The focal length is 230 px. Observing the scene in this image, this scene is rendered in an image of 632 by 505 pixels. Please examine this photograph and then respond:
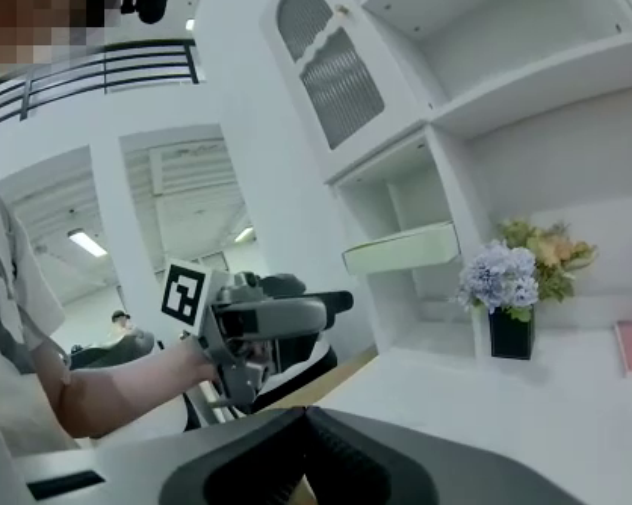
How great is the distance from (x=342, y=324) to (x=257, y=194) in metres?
0.987

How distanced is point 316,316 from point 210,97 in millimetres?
2248

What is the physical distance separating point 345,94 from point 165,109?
5.763 ft

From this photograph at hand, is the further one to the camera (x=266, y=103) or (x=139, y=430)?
(x=266, y=103)

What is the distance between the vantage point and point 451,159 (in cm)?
40.2

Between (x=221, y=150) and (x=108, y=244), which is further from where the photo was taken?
(x=221, y=150)

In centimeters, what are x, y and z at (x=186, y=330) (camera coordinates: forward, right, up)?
(18.5, -12.0, -6.9)

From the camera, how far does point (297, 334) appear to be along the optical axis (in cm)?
16.9

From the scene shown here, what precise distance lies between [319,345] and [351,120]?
32.79 inches

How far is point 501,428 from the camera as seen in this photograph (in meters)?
0.230

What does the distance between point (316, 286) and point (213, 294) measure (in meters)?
1.017

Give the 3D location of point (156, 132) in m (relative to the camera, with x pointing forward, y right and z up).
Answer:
(1.462, -1.161, 0.950)

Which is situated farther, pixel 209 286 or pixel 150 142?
pixel 150 142

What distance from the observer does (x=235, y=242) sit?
13.447ft

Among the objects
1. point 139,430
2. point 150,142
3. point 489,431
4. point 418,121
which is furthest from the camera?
point 150,142

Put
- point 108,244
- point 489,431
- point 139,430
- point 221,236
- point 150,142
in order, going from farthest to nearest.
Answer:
point 221,236 → point 150,142 → point 108,244 → point 139,430 → point 489,431

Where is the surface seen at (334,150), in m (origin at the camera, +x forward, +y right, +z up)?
(0.547, 0.046, 0.246)

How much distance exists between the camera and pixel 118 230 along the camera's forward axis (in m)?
1.198

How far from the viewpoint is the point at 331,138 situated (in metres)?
0.551

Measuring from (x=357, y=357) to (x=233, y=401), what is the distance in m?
0.666

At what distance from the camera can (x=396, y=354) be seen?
559 millimetres

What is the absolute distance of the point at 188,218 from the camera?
11.511 feet

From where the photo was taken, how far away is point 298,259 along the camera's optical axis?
1.281 metres
